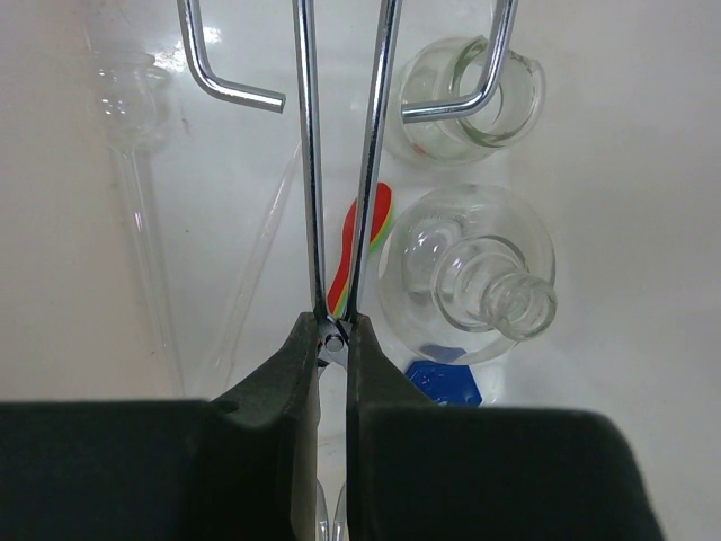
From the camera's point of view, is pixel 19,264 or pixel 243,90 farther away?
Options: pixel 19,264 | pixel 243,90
pixel 19,264
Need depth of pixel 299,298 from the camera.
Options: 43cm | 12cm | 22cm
22cm
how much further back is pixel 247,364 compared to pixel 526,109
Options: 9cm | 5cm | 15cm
9cm
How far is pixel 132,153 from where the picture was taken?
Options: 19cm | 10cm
19cm
